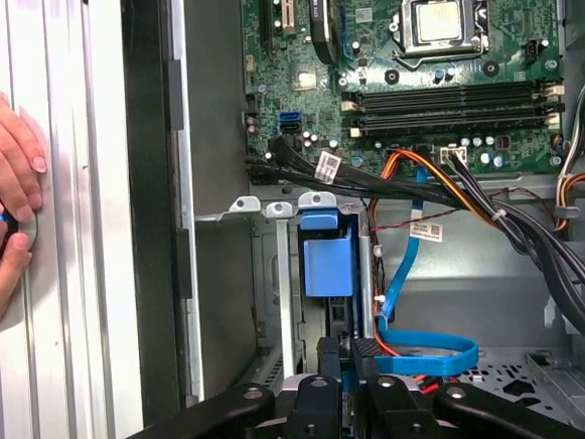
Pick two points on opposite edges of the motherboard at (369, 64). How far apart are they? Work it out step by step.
Actual span ~ 24.4 cm
Endpoints: (245, 64), (560, 64)
Apparent span = 560 - 245 = 315 px
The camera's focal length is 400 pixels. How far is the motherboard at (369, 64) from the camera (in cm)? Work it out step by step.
Distance = focal length * actual span / apparent span = 400 * 24.4 / 315 = 31.0 cm
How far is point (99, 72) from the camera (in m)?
0.37
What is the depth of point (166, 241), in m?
0.17
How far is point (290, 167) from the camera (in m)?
0.28
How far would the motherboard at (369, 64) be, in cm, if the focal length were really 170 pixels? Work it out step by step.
Distance = focal length * actual span / apparent span = 170 * 24.4 / 315 = 13.2 cm
